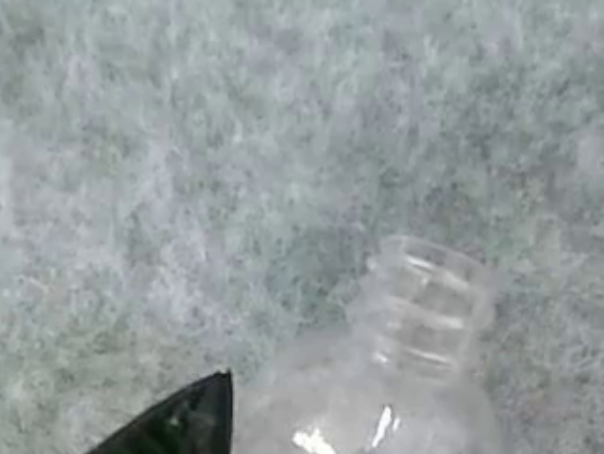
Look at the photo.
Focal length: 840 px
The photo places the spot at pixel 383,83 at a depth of 13.5 centimetres.
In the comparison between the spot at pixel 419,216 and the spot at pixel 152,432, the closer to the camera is the spot at pixel 152,432.
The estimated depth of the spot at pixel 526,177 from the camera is 14.0 centimetres.
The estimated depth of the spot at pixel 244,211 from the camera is 14.0 centimetres.
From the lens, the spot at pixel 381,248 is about 14.2 centimetres away.
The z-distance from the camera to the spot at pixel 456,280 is 14.4 centimetres.
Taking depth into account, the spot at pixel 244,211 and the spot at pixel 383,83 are 3.0 centimetres apart.
